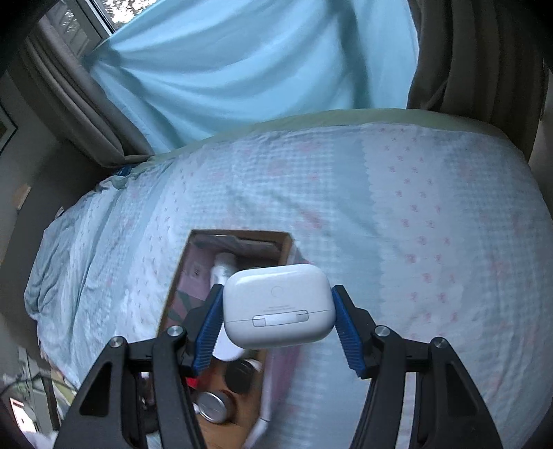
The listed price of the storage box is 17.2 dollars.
**Depth reading at the spot at (151, 114)?**
By my estimate, the spot at (151, 114) is 804 mm from the camera.

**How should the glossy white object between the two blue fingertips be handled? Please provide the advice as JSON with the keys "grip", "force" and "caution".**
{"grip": "hold by the two opposite sides", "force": "gentle but firm", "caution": "the smooth surface may slip, so move slowly"}

**What's the z-distance of the spot at (290, 392) from the camera?**
The spot at (290, 392) appears at a camera distance of 249 mm.

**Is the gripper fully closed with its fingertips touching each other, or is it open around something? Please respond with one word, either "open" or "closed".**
Open

**From this vantage point, how far off is the spot at (213, 207)?**
By my estimate, the spot at (213, 207) is 468 mm from the camera.

**Check if the bed cover at (415, 225) is closer to camera than the smooth white earbud case at (278, 306). Write 1 for yes and 0 for no.**
0

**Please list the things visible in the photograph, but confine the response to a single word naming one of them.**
Bed

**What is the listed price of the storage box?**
The listed price of the storage box is 17.2 dollars.

